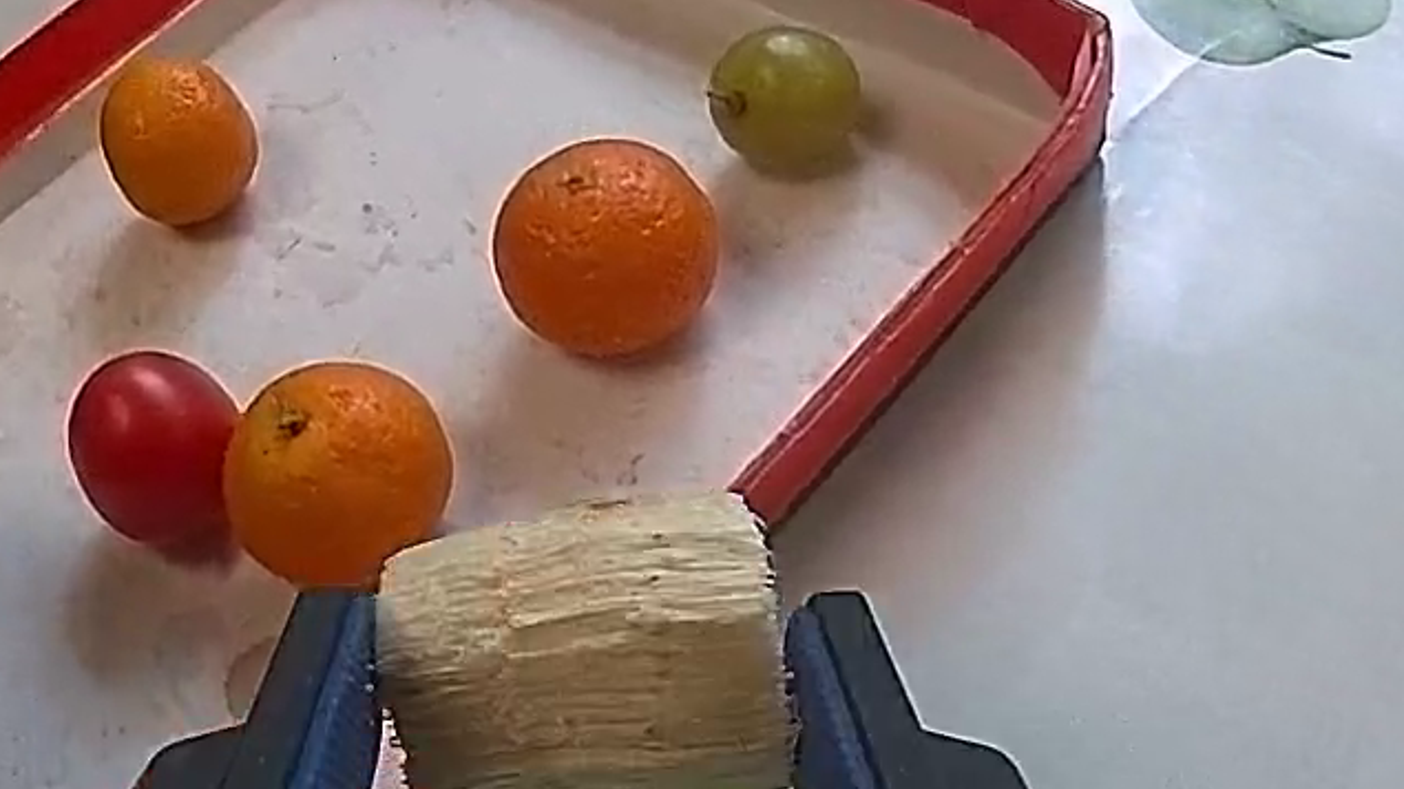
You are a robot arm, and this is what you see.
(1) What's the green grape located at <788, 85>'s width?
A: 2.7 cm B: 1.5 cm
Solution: A
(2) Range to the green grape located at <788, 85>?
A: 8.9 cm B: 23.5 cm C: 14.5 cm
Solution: B
